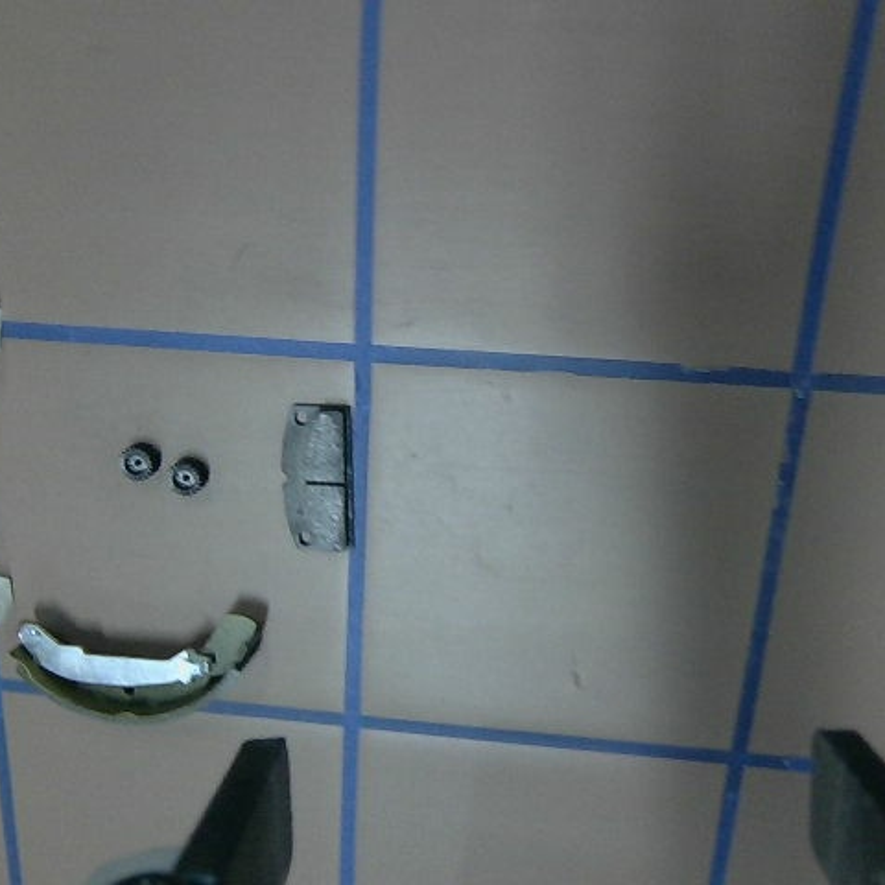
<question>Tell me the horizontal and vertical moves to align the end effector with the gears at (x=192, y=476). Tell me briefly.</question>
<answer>You'd go 186 millimetres left and 1 millimetre up.</answer>
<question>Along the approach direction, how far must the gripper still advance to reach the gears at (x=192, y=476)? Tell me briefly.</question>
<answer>Around 358 millimetres forward.</answer>
